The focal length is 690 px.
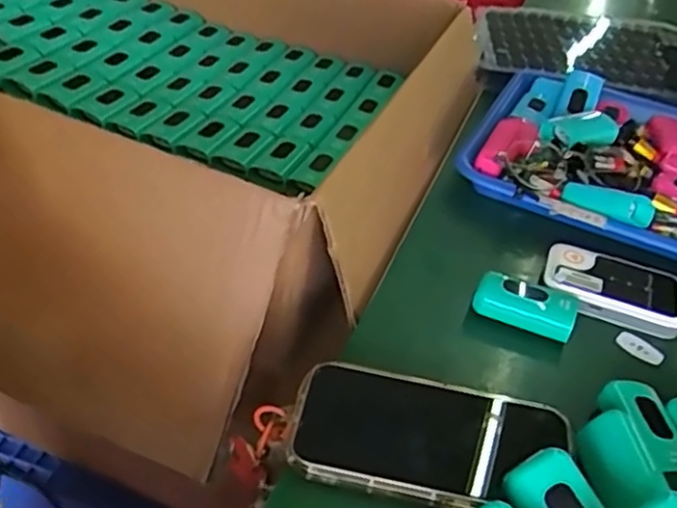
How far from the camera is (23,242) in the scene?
46.5 centimetres

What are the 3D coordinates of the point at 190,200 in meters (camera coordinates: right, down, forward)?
(-0.091, -0.032, 0.428)

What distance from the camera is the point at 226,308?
44.0cm

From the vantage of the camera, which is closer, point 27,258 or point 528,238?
point 27,258

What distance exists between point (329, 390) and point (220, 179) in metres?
0.142

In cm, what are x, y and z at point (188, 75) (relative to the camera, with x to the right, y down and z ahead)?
(-15.4, -18.2, 73.0)

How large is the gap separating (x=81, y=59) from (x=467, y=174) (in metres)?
0.402

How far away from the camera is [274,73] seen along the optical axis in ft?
2.437

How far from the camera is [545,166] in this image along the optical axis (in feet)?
1.870

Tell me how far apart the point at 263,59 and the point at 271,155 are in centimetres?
19.5

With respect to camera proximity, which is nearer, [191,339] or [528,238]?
[191,339]

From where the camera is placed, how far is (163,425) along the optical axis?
46.1 cm

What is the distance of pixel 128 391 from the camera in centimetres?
46.6

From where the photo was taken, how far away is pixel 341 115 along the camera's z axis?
2.230 feet

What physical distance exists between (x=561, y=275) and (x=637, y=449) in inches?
6.13

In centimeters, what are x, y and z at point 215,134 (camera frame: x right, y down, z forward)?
(-11.3, -10.9, 64.9)

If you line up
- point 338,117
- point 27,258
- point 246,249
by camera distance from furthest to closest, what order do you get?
point 338,117
point 27,258
point 246,249

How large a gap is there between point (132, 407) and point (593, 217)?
367mm

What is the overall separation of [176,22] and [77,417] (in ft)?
1.616

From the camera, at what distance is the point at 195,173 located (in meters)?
0.422

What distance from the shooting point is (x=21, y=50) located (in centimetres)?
70.1

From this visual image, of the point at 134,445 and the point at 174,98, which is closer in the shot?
the point at 134,445

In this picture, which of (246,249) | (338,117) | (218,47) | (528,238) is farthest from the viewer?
(218,47)
